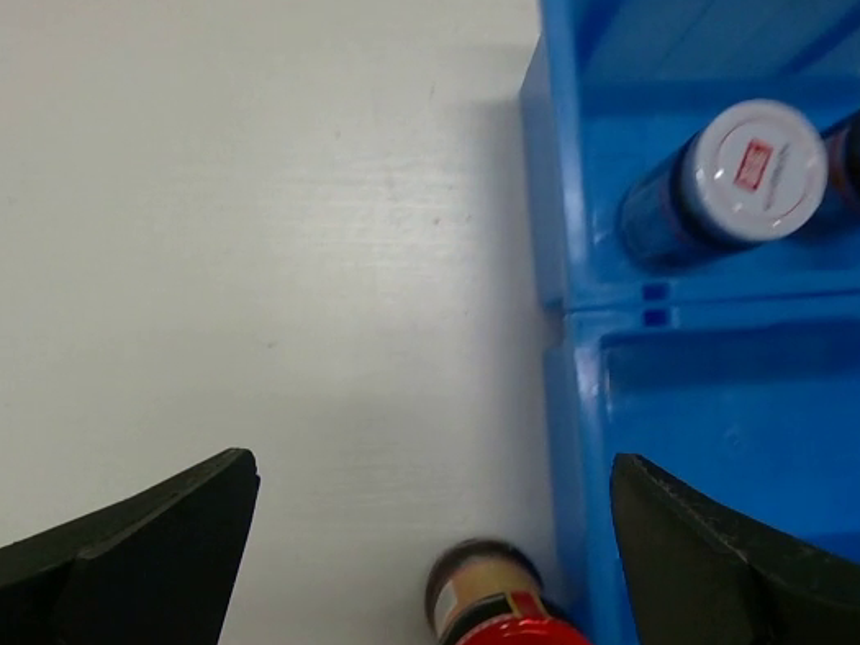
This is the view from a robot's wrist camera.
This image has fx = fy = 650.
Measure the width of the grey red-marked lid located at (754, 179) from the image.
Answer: roughly 60 millimeters
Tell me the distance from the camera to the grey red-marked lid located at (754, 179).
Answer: roughly 279 millimeters
